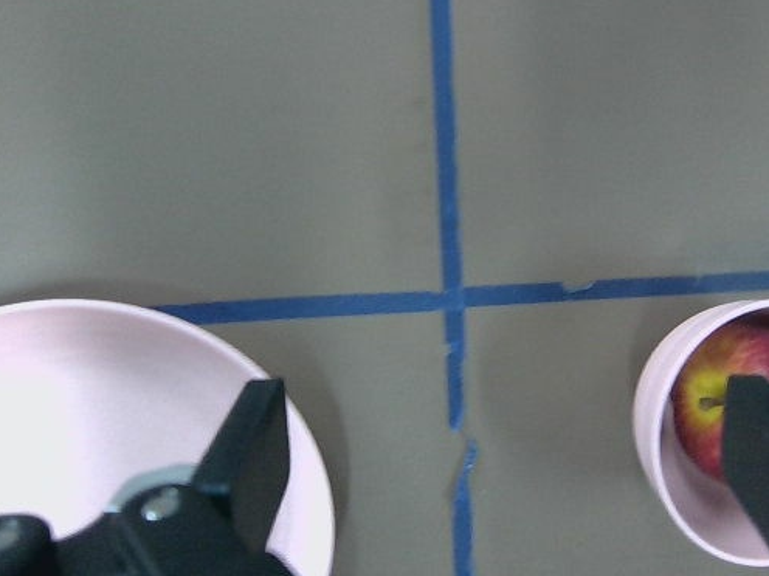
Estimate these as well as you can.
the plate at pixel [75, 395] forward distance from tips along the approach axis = 126 mm
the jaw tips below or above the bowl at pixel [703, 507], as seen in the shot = above
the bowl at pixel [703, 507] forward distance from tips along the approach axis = 153 mm
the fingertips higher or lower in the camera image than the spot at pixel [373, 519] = higher
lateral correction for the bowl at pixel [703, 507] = right
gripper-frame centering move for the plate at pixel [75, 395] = 170 mm left / 59 mm down
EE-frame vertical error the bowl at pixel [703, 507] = 124 mm down
